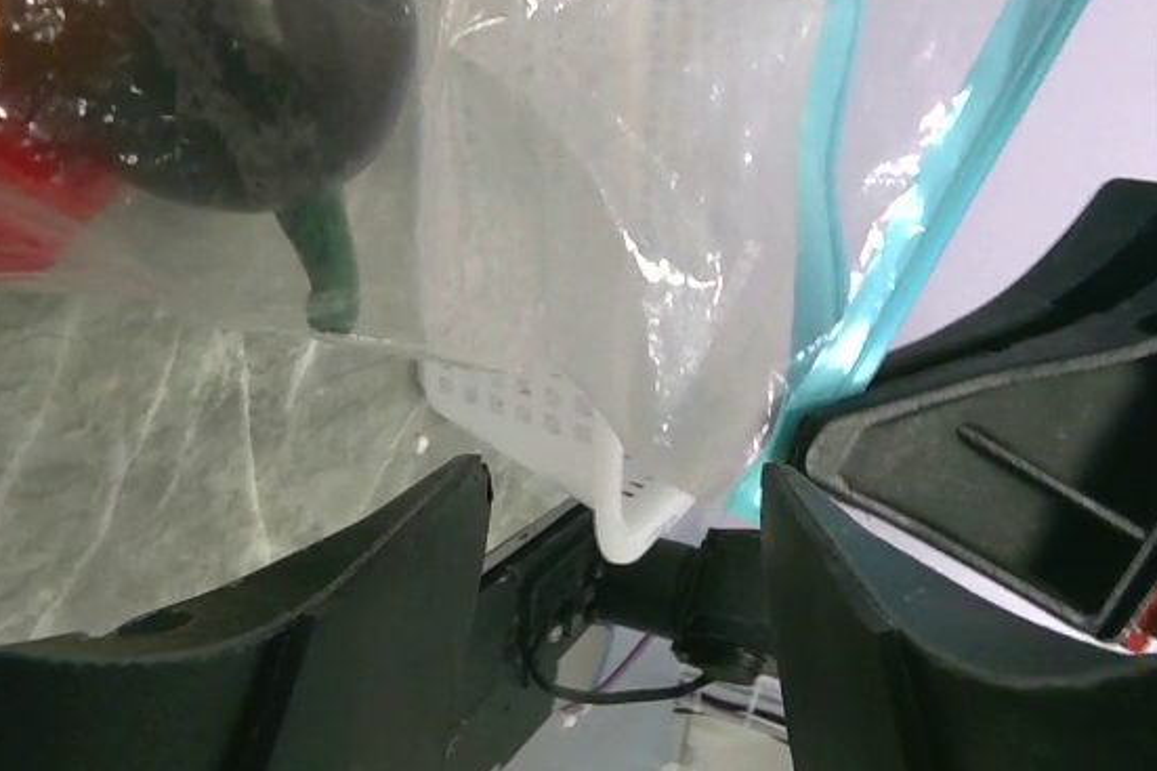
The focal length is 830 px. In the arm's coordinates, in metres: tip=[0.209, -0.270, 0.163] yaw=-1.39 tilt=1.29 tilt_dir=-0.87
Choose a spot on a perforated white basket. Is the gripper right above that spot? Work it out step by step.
Perforated white basket: at (536, 417)
Spot straight below the gripper: (40, 371)
Offset right in the image: about 0.115 m
Offset up in the image: about -0.050 m
Image right, in the arm's axes = (cos(yaw), sin(yaw)) = (cos(-1.39), sin(-1.39)) = (0.180, -0.984)
Image up, in the arm's axes = (-sin(yaw), cos(yaw)) = (0.984, 0.180)
Move = offset right * image right + offset up * image up = 0.115 * (0.180, -0.984) + (-0.050) * (0.984, 0.180) = (-0.029, -0.122) m
New position = tip + move = (0.209, -0.270) + (-0.029, -0.122) = (0.180, -0.392) m
Length of the move = sqrt((-0.029)^2 + (-0.122)^2) = 0.125 m
Lined up (within 0.02 m)? 0.125 >= 0.02, so no
